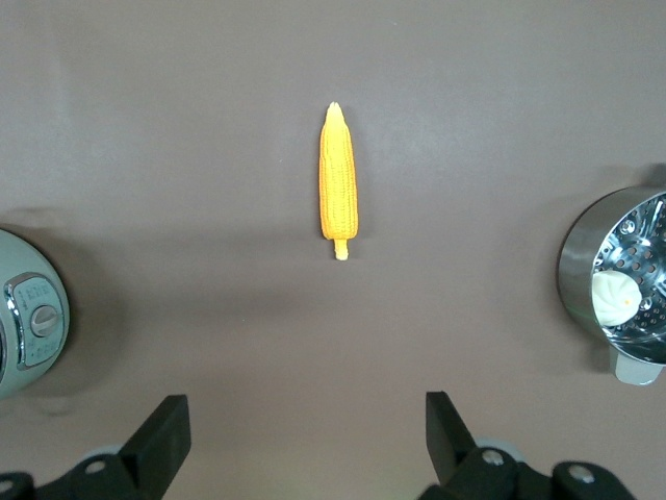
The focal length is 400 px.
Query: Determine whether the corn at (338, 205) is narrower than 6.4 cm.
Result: yes
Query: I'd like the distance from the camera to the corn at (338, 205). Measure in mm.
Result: Close to 526 mm.
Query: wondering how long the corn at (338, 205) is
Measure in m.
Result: Best guess, 0.209 m.
